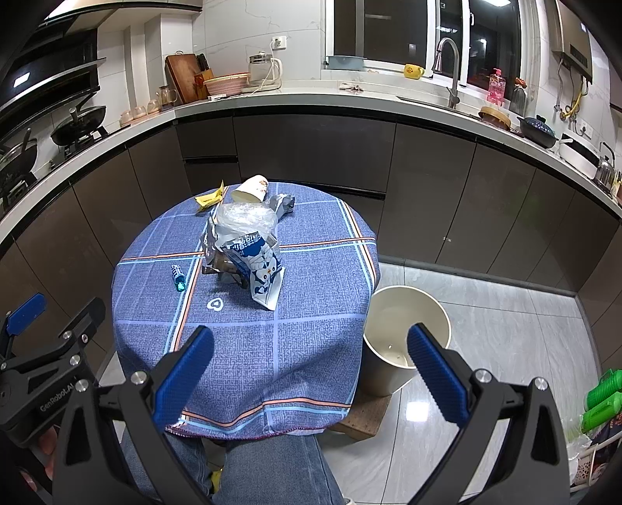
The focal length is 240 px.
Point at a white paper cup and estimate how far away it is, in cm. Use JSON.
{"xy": [251, 192], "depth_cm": 54.4}
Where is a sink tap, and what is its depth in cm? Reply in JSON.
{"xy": [454, 100], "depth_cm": 91.1}
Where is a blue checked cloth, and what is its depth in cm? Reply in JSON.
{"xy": [282, 370], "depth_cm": 28.4}
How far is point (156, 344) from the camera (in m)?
0.29
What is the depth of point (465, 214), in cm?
90.4
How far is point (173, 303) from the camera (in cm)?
35.1
